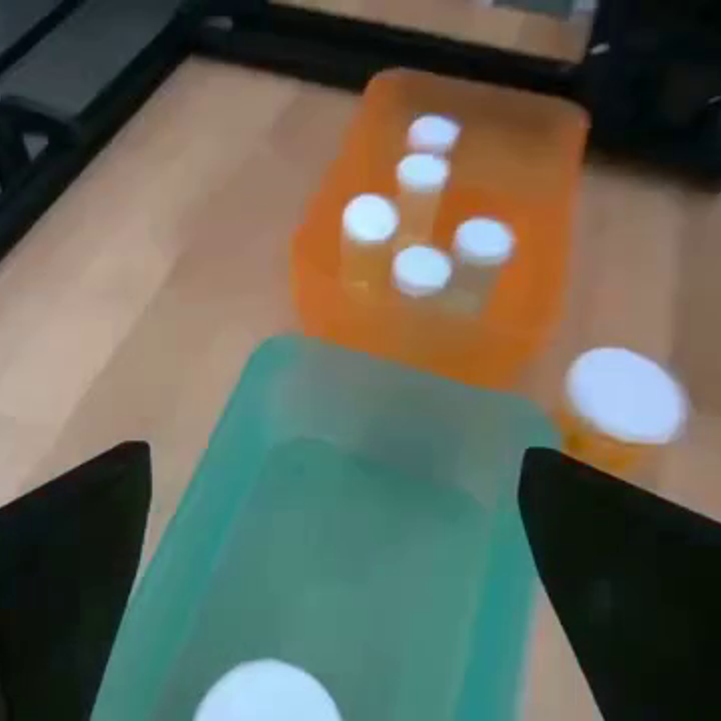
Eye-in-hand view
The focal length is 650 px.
Which way must the orange bin at 519,149 move to reach the teal bin at 341,567, left or right?
left

As seen in the frame, should the orange bin at 519,149 be carried up or down to reach the white round bottle cap at 421,263?
down

Tell me whether the white round bottle cap at 421,263 needs to go down or up in the image to reach the teal bin at 341,567.
down

Check this for me: is the white round bottle cap at 421,263 narrower than 4.2 cm? Reply YES or NO.
YES

